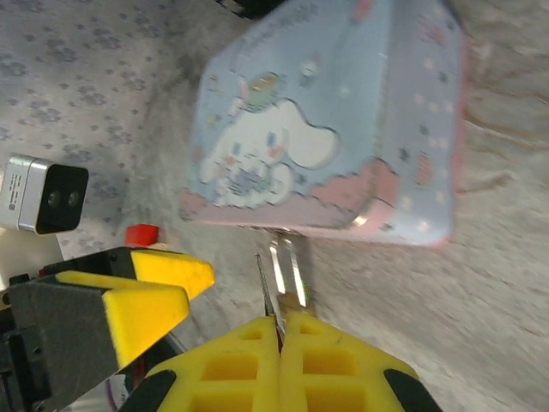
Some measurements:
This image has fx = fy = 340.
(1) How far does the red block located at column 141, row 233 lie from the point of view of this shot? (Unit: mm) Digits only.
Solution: 471
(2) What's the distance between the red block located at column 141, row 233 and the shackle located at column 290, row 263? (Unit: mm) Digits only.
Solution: 304
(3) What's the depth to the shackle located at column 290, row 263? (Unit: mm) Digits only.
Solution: 242
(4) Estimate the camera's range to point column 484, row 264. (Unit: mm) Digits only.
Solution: 154
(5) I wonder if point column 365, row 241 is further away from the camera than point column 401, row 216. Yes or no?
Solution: yes
